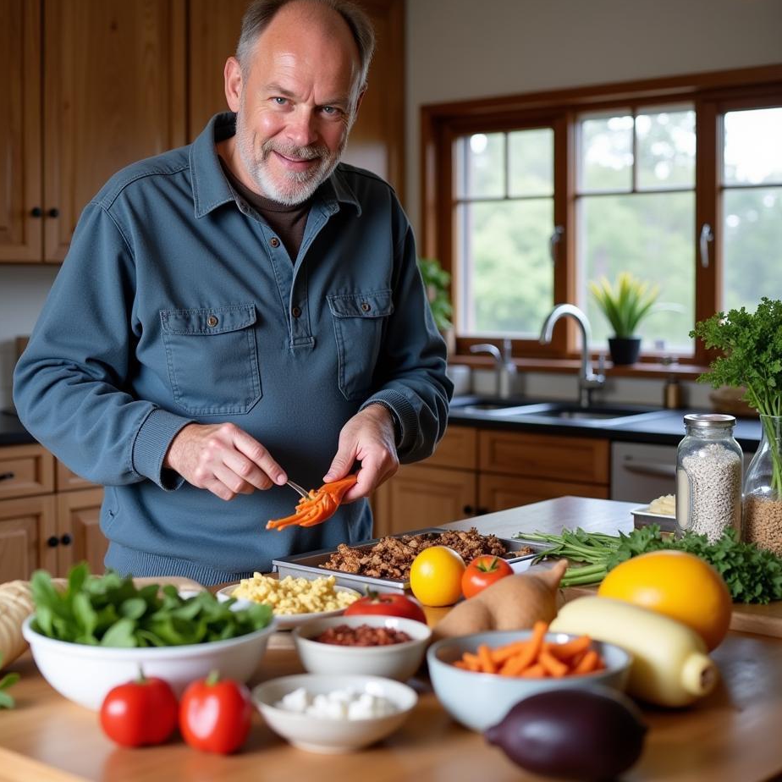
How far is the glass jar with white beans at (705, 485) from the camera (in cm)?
191.4
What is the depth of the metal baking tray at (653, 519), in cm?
219.5
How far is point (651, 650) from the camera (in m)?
1.250
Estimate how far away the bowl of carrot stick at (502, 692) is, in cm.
116.3
